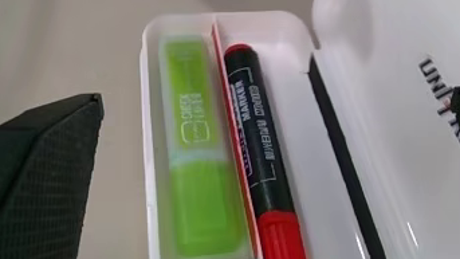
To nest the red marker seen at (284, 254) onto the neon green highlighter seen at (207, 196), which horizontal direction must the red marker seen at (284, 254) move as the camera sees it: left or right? Left
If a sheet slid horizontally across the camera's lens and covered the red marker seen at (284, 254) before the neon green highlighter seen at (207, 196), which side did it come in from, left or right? Right
